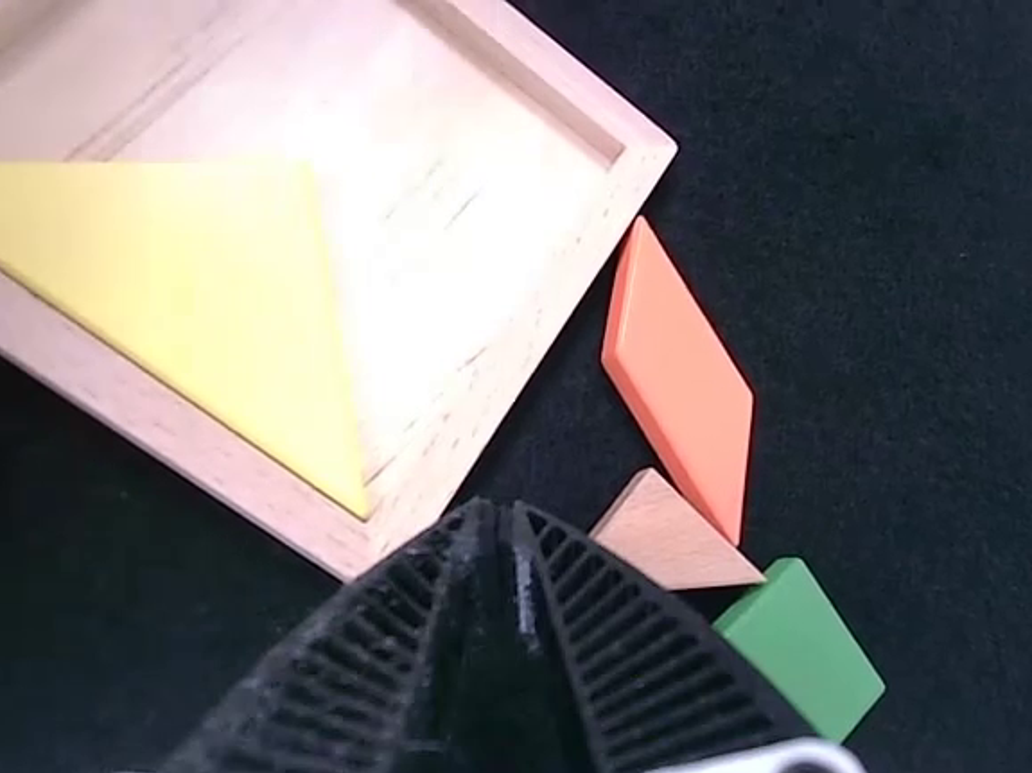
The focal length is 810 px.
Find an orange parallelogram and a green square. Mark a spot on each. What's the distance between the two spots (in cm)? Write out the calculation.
Orange parallelogram: at (681, 377), depth ~ 17.9 cm
Green square: at (801, 648), depth ~ 16.7 cm
Difference across the image ~ 6.1 cm
Depth difference = 17.9 - 16.7 = 1.2 cm
Total distance = sqrt(difference across the image**2 + depth difference**2) = sqrt(6.1**2 + 1.2**2) = 6.2 cm
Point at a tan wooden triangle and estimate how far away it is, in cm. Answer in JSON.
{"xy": [672, 540], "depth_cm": 16.4}
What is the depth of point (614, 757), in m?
0.084
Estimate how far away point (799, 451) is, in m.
0.194
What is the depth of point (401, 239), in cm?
16.7
